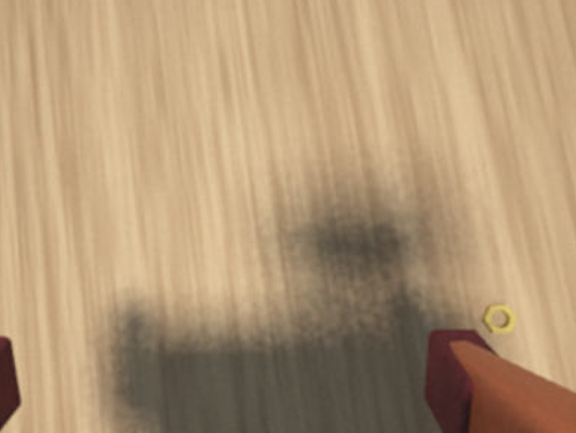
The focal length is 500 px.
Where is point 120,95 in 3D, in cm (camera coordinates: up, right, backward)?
(5.2, -7.3, -21.6)

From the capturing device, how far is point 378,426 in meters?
0.18

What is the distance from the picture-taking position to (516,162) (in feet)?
0.64

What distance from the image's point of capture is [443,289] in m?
0.19

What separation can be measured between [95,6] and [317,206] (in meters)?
0.14

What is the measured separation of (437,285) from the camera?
19.0cm

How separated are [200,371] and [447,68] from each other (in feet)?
0.51

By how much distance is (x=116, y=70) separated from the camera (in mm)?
219

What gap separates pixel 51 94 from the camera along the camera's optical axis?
0.22 meters

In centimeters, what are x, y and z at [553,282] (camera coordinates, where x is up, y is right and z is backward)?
(-2.4, 9.6, -18.7)

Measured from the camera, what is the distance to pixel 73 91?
219mm

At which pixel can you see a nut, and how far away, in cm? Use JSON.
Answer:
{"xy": [505, 325], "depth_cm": 18.3}

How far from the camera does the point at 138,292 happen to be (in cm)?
20.2
